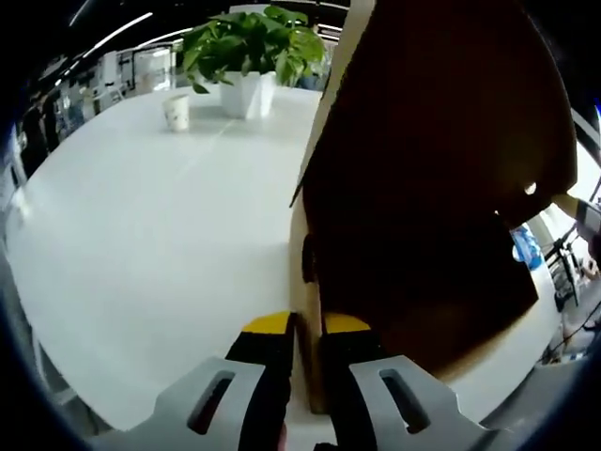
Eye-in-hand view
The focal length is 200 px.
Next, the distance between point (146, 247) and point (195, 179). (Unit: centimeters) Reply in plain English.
Looks like 12.8 centimetres.
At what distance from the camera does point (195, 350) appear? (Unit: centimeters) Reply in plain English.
Approximately 12.1 centimetres.
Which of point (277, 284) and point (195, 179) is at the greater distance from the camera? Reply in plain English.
My answer is point (195, 179).
